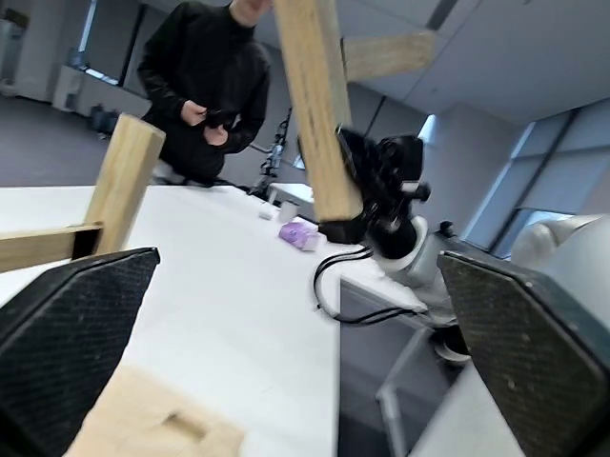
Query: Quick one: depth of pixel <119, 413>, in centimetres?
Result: Close to 23.0 cm.
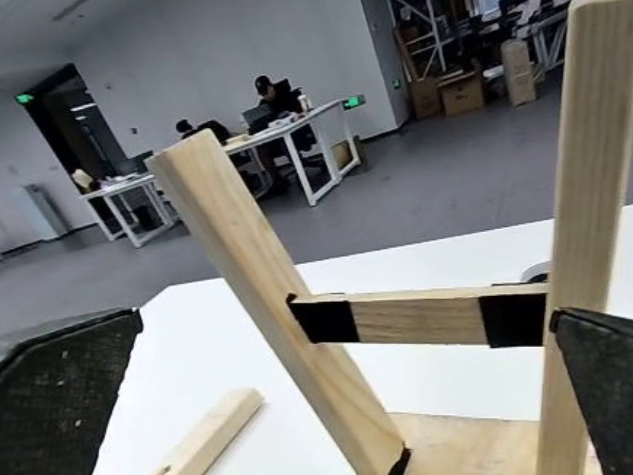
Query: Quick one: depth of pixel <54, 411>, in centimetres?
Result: Close to 7.2 cm.
